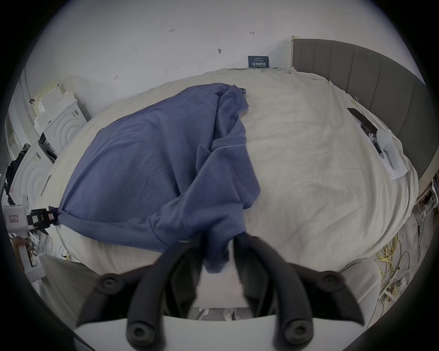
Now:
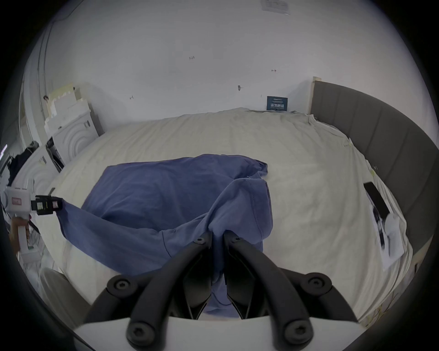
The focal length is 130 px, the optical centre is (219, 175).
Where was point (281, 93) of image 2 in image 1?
[261, 53]
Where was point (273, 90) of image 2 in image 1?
[253, 51]
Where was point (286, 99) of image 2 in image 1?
[267, 57]
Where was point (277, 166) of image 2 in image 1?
[256, 92]
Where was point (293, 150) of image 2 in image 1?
[272, 84]
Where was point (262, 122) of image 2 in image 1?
[243, 73]
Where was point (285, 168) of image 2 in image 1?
[264, 92]
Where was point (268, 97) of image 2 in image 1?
[249, 57]
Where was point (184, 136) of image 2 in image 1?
[170, 91]
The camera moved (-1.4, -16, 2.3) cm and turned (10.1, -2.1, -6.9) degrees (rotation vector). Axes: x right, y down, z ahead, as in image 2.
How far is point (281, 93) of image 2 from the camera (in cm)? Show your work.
Match in image 1: (261, 53)
Lens distortion: too large to triangulate
Depth ≈ 83.0 cm
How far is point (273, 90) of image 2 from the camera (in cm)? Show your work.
Match in image 1: (253, 51)
Lens distortion: too large to triangulate
Depth ≈ 82.6 cm
